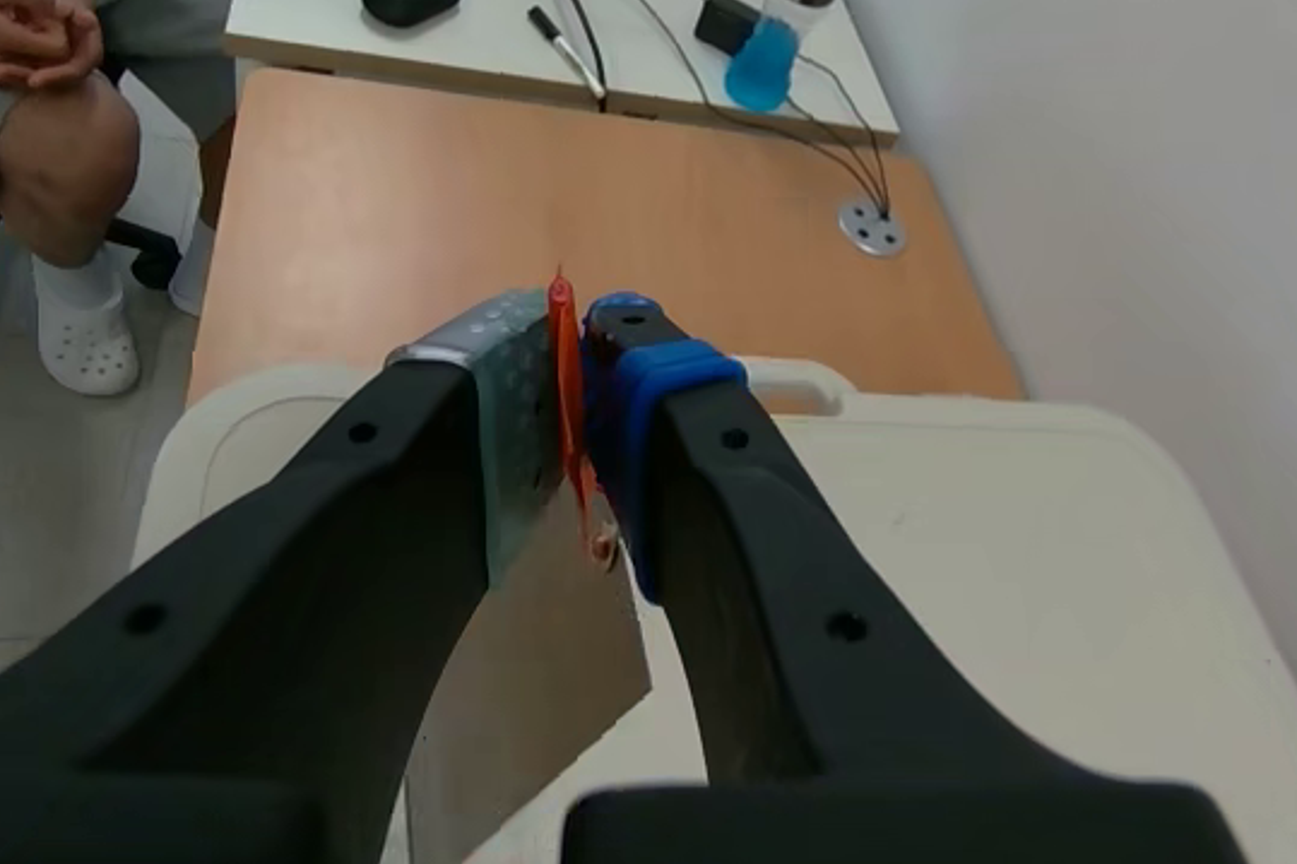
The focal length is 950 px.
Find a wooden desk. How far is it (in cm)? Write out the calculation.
Pixel: (609, 251)
Opposite edges: (217, 235), (953, 233)
Span in the image = √((953 − 217)² + (235 − 233)²) = 736 px
True span ≈ 68.6 cm
Depth = focal length × true span / span in the image = 950 × 68.6 / 736 = 88.5 cm
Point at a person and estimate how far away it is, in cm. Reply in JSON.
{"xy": [30, 3], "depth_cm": 81.0}
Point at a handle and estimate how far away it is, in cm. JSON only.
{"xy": [564, 367], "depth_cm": 12.1}
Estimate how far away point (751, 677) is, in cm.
6.8
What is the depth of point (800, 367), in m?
0.516
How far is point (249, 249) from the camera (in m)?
0.704
